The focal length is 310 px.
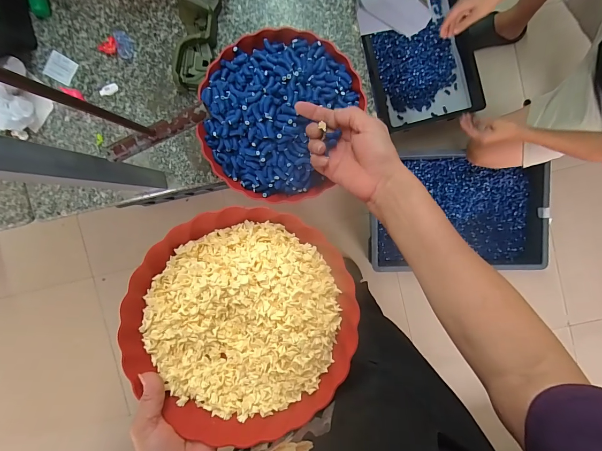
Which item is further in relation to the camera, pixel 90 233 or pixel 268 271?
pixel 90 233

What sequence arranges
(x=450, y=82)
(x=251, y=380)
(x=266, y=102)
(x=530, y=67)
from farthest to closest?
(x=530, y=67) → (x=450, y=82) → (x=266, y=102) → (x=251, y=380)

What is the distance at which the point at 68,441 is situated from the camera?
166.7 centimetres

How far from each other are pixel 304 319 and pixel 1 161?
294 millimetres

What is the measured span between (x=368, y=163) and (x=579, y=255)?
1.377 metres

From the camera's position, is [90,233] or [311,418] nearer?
[311,418]

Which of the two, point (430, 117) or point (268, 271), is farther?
point (430, 117)

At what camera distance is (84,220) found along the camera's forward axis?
49.55 inches

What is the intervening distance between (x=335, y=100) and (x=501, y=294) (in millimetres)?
317

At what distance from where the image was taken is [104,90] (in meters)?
0.505

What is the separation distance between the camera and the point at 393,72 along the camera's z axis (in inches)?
40.35

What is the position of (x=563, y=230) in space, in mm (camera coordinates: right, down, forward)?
(1087, 21, 1295)

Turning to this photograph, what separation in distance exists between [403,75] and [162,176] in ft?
2.833

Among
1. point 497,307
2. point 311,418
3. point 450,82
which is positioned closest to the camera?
point 497,307

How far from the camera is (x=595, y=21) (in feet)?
2.700

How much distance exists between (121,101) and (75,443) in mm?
1985

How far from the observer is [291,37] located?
452 millimetres

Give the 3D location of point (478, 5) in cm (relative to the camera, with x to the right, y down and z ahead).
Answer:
(45.7, -56.9, 80.5)

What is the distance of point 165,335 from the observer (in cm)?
34.6

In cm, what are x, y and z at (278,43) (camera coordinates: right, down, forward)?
(-3.3, -26.8, 45.9)

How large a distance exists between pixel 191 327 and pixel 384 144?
0.964ft

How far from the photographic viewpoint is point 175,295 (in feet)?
1.151

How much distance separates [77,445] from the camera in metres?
1.651
